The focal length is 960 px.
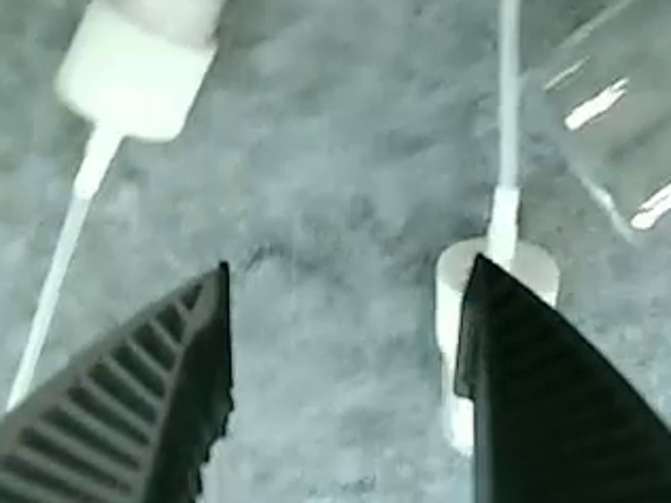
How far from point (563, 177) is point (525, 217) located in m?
0.012

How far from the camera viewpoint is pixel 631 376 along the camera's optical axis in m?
0.220

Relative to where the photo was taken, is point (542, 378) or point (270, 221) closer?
point (542, 378)

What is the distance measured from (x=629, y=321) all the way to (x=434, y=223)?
0.050 meters

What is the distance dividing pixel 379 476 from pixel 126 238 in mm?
84

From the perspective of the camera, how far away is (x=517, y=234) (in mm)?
204

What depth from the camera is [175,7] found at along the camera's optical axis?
0.172m

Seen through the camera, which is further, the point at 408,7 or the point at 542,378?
the point at 408,7

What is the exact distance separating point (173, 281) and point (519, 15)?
3.67 inches

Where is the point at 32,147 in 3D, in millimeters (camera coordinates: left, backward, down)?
(63, -199, -22)

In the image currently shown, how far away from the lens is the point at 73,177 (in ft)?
0.661

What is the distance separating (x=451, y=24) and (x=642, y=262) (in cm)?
6.7

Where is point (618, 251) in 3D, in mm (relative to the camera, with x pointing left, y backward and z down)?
(-61, -205, 0)

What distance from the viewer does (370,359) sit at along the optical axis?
0.220m

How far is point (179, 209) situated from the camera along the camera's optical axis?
20.4 cm

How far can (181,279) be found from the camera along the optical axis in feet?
0.695

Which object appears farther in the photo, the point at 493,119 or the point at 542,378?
the point at 493,119

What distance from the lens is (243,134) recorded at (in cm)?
19.6

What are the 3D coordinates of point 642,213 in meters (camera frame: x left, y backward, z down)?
(-0.064, -0.201, -0.008)

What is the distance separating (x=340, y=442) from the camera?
230 millimetres

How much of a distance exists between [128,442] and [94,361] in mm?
14
